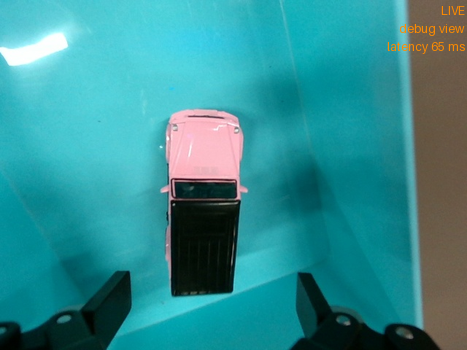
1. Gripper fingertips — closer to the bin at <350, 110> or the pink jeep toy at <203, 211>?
the pink jeep toy
